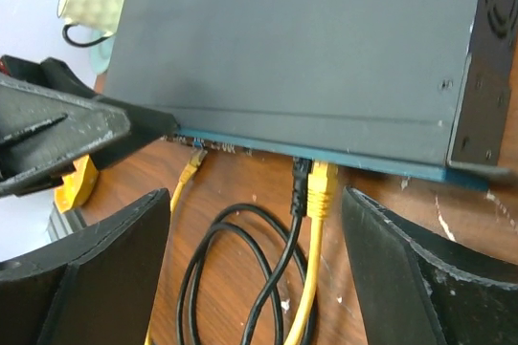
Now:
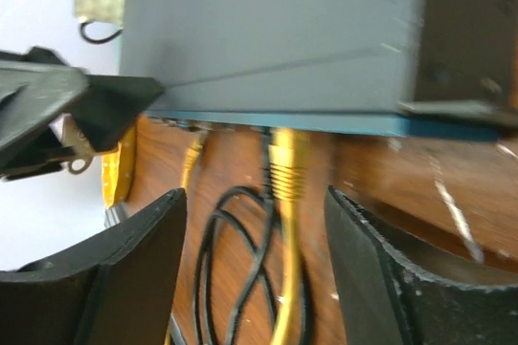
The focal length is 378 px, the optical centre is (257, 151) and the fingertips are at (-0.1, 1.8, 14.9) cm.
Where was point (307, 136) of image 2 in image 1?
[336, 169]
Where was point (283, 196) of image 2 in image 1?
[314, 215]
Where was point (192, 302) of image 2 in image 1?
[176, 307]
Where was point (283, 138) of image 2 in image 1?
[319, 168]
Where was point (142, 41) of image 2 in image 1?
[144, 62]
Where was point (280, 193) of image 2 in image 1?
[310, 212]
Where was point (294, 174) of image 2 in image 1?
[325, 198]
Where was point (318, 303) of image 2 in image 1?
[322, 305]
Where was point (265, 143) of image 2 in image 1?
[297, 171]
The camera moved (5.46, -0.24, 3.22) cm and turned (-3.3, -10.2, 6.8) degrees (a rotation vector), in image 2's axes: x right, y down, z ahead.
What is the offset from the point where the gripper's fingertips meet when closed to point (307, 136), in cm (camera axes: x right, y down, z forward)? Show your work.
In image 1: (336, 169)
Lens distortion: small
Corrected for the turn = (336, 169) rotated by (3.3, 10.2, -6.8) degrees = (410, 133)
Shift in x = 410 − 307 = 103 px
Pixels from centre = 410 − 257 = 153 px
Depth = (focal length × move right − pixels from centre × move ahead) / shift = (378 × 5.46 − 153 × 3.22) / 103 = (2063.88 − 492.66) / 103 = 1571.22 / 103 = 15.3 cm
Right of the camera = (x − centre x) × depth / focal length = (307 − 257) × 15.3 / 378 = 2.0 cm
Down from the camera = (y − centre y) × depth / focal length = (136 − 151) × 15.3 / 378 = -0.6 cm
Offset = (right, down, depth) − fingertips = (2.0, -0.6, 15.3) − (-0.1, 1.8, 14.9) = (2.1, -2.4, 0.4) cm
Is that point where the fingertips would close? no
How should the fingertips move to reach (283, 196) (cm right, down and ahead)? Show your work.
In image 1: (314, 215)
Lens distortion: small
Corrected for the turn = (314, 215) rotated by (3.3, 10.2, -6.8) degrees = (391, 184)
Shift in x = 391 − 283 = 108 px
Pixels from centre = 391 − 257 = 134 px
Depth = (focal length × move right − pixels from centre × move ahead) / shift = (378 × 5.46 − 134 × 3.22) / 108 = (2063.88 − 431.48) / 108 = 1632.4 / 108 = 15.1 cm
Right of the camera = (x − centre x) × depth / focal length = (283 − 257) × 15.1 / 378 = 1.0 cm
Down from the camera = (y − centre y) × depth / focal length = (196 − 151) × 15.1 / 378 = 1.8 cm
Offset = (right, down, depth) − fingertips = (1.0, 1.8, 15.1) − (-0.1, 1.8, 14.9) = (1.1, 0.0, 0.2) cm
Is that point where the fingertips would close? yes
